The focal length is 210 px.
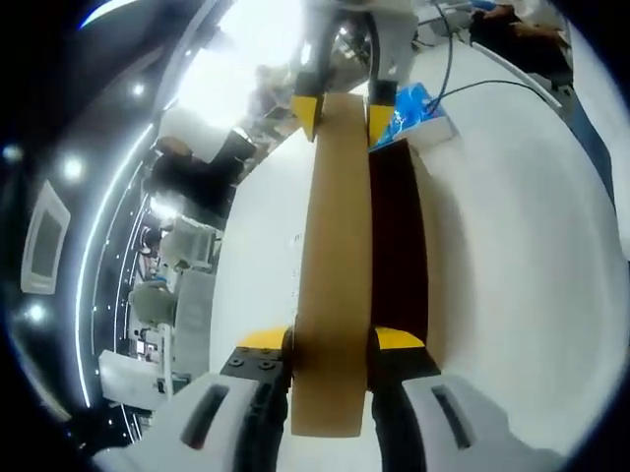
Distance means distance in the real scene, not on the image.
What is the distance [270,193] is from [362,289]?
0.626 metres

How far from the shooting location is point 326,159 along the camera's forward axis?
0.148 meters

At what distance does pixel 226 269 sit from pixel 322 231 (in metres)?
0.751

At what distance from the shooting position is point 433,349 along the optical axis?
0.207m

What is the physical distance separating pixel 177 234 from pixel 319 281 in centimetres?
231.4

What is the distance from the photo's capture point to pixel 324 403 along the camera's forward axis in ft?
0.288

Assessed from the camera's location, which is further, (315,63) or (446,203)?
(446,203)

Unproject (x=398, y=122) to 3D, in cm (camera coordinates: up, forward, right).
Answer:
(19.7, 29.6, 12.2)

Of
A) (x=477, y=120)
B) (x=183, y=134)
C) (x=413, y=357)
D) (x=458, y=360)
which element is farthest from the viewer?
(x=183, y=134)

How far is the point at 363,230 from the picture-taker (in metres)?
0.125

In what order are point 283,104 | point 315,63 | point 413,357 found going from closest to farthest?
point 413,357
point 315,63
point 283,104

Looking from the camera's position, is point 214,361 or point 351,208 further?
point 214,361

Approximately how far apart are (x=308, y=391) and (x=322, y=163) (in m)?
0.150

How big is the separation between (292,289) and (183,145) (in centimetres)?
172.3

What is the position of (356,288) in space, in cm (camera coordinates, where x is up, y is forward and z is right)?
(-2.7, 11.2, 1.7)

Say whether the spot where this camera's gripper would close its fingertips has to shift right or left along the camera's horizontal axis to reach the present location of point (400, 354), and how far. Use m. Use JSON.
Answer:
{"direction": "right", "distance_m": 0.035}

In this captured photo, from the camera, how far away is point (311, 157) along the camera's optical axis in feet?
1.831

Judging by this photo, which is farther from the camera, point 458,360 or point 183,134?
point 183,134

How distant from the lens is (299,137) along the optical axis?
67.3 cm

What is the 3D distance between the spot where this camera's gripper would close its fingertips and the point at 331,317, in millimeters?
21

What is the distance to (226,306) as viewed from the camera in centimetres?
65.6

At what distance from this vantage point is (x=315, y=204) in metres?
0.131

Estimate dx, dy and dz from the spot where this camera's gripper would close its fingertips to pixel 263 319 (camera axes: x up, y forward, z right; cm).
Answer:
(-14.7, 35.0, -15.1)

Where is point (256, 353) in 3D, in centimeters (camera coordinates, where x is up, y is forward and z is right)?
(-5.1, 7.9, -3.1)

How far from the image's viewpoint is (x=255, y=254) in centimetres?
60.8

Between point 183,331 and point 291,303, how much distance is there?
2.318 feet

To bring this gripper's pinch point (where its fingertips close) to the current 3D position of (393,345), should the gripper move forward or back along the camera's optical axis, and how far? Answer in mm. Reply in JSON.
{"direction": "back", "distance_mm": 40}
